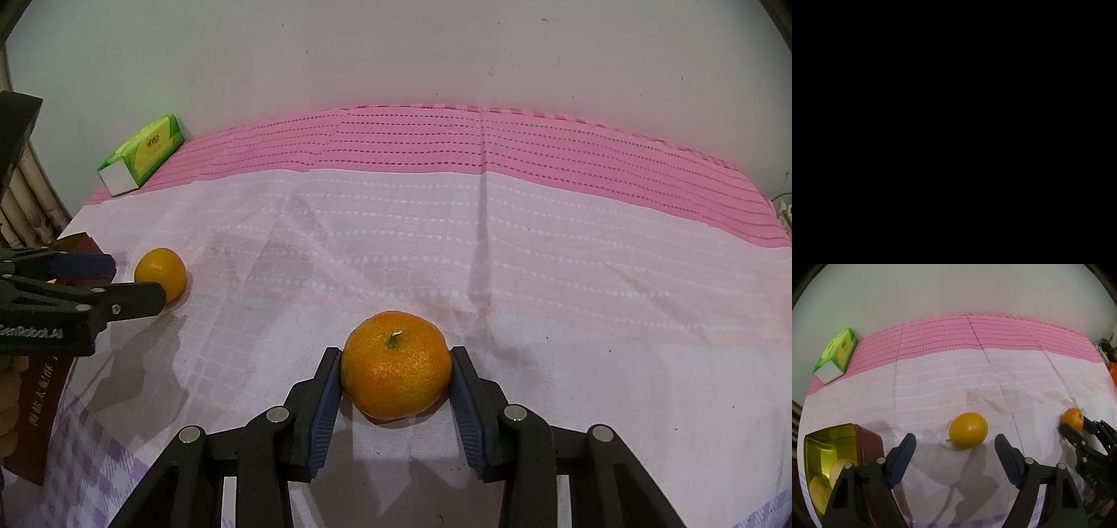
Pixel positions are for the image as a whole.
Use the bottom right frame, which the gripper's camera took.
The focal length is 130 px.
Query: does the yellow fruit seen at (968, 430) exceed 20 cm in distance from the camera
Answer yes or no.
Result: no
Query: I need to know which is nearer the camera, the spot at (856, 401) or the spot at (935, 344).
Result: the spot at (856, 401)
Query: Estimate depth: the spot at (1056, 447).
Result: 12.2 cm
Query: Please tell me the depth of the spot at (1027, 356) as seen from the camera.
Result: 19.4 cm
